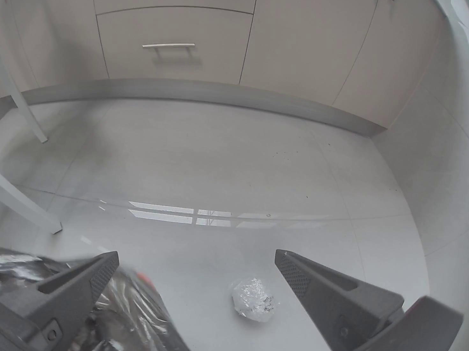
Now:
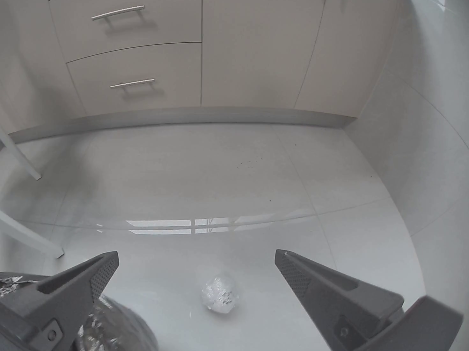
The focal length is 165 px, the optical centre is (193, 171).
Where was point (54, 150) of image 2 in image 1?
[65, 114]
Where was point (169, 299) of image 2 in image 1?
[189, 301]
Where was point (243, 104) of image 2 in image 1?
[283, 90]
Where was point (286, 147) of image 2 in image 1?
[320, 144]
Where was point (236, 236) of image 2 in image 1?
[271, 232]
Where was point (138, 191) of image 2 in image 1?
[160, 167]
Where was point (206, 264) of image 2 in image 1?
[237, 262]
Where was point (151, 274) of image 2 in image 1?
[169, 267]
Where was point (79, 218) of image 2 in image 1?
[85, 190]
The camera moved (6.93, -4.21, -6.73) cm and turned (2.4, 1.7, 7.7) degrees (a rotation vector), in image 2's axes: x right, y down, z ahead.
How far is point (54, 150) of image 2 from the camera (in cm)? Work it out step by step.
Match in image 1: (65, 114)
Lens distortion: too large to triangulate
Depth by eye ≈ 62.3 cm
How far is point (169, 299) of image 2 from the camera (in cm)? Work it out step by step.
Match in image 1: (189, 301)
Lens distortion: too large to triangulate
Depth by eye ≈ 30.2 cm
